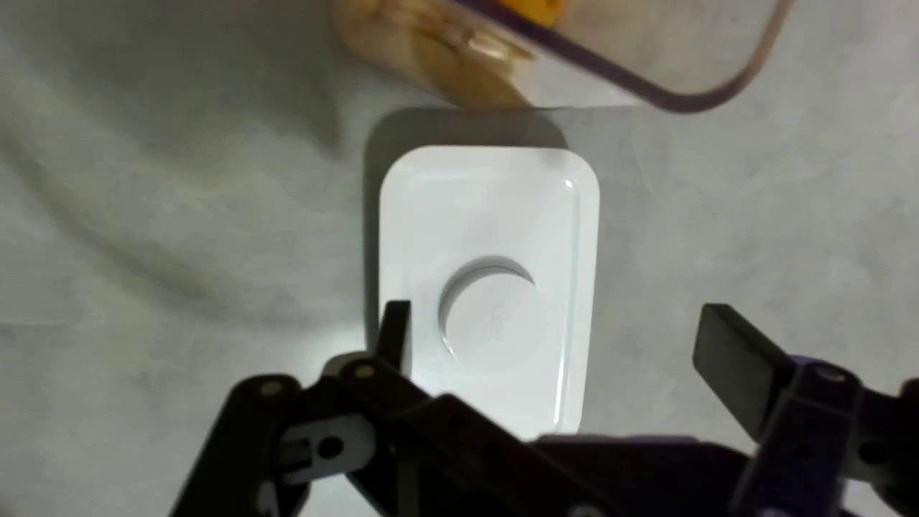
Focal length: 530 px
**Width of the round button please. No need to be exact. Don't use digits.**
Fifty-one millimetres

